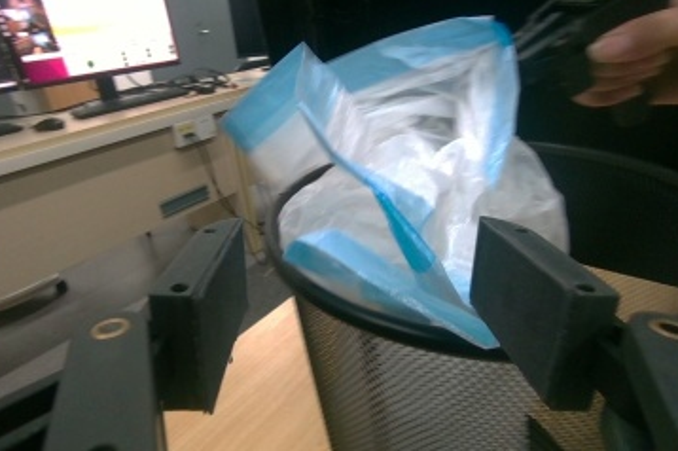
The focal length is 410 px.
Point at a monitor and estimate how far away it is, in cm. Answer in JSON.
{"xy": [99, 38], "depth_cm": 154.8}
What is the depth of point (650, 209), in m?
0.25
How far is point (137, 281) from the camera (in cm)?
181.4
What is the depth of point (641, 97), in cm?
28.8
